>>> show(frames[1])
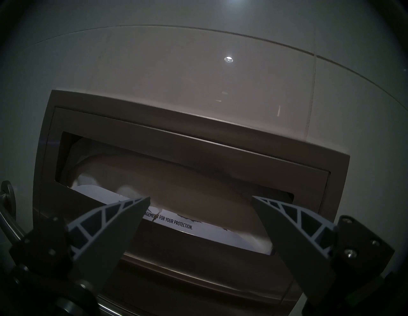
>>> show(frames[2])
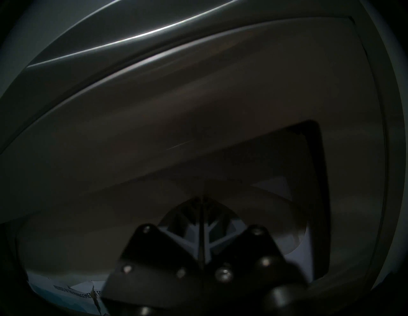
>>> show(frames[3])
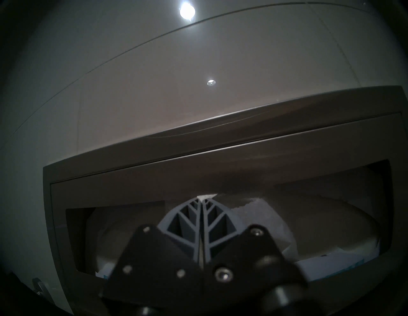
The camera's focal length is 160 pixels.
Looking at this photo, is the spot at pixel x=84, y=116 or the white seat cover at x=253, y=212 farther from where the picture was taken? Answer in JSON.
{"estimate": "spot at pixel x=84, y=116"}
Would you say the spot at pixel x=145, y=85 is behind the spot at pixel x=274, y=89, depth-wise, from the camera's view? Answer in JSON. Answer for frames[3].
{"estimate": true}
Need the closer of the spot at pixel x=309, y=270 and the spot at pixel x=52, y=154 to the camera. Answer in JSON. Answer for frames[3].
{"estimate": "spot at pixel x=309, y=270"}
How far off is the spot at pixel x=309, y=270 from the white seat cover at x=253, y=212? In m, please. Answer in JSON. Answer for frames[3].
{"estimate_m": 0.069}
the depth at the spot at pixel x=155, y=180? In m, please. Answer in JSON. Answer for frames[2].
{"estimate_m": 0.093}
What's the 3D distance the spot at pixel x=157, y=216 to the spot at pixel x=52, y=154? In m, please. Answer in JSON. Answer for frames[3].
{"estimate_m": 0.180}
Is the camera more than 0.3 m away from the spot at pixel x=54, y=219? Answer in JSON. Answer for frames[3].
{"estimate": false}
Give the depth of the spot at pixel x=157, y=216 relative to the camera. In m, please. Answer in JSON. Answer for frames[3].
{"estimate_m": 0.172}
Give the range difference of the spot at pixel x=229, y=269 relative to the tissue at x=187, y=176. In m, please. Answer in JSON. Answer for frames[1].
{"estimate_m": -0.054}
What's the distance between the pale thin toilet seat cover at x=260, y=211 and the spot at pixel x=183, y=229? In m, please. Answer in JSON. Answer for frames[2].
{"estimate_m": 0.048}
